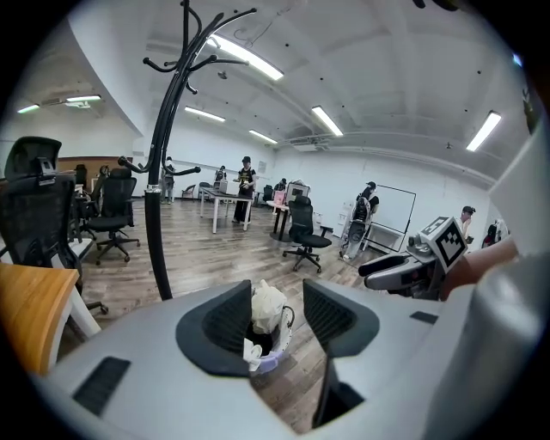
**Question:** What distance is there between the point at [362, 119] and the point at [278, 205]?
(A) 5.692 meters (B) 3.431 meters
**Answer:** B

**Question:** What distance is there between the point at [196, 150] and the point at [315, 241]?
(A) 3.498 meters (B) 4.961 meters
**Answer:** B

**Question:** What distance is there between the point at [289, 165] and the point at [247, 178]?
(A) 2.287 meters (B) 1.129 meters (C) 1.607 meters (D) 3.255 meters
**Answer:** D

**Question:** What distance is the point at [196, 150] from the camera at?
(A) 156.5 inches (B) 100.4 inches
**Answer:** A

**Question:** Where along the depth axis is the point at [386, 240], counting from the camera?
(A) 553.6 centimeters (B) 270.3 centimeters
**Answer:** B

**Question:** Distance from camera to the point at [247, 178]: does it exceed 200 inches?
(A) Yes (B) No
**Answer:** B

